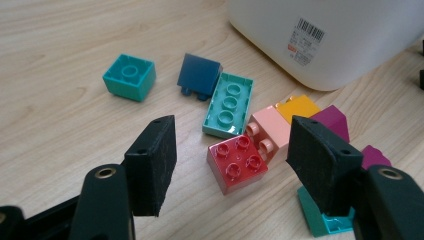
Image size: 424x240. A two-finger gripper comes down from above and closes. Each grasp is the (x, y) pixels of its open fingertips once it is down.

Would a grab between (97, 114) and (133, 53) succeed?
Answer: Yes

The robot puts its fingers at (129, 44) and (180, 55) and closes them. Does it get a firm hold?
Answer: No

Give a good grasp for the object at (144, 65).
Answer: [[84, 100], [172, 66]]

